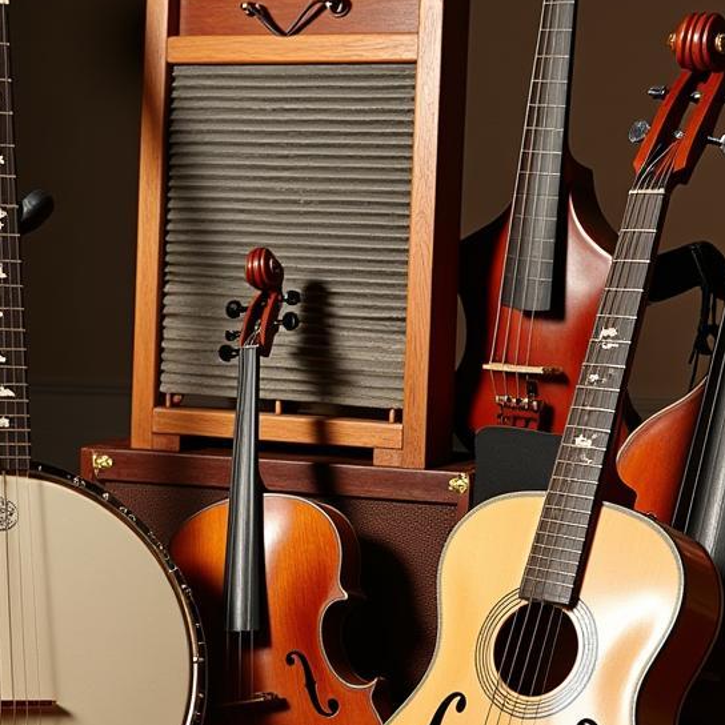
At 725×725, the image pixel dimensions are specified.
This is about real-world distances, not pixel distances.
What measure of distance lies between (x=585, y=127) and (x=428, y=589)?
10.7ft

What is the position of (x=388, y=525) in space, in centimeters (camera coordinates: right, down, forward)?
(4, 26, 265)

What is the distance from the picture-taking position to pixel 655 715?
6.41 feet

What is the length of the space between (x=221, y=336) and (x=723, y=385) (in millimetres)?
884

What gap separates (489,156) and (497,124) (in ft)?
0.37

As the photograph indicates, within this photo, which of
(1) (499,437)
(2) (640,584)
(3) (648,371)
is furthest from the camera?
(3) (648,371)

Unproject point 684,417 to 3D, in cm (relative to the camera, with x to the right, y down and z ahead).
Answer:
(45, 8, 232)

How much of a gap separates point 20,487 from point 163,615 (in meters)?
0.26

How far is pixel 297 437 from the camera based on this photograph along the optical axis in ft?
8.88

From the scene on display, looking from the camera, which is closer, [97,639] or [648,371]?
[97,639]

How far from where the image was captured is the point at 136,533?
2228 millimetres

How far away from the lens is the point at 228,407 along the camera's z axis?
308 cm

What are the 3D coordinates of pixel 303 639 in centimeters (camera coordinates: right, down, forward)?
(-9, 42, 245)

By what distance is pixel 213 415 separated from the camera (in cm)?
272

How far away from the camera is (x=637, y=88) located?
558 cm

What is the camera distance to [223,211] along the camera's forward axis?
2740mm

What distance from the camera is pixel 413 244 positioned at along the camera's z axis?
2.63m

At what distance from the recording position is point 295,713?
2.44 meters

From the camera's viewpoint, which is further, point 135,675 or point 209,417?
point 209,417

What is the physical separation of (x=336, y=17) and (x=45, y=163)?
3523mm

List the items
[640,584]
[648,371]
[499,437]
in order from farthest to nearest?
[648,371] → [499,437] → [640,584]

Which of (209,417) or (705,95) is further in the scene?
(209,417)

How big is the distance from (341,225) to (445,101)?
0.26 m
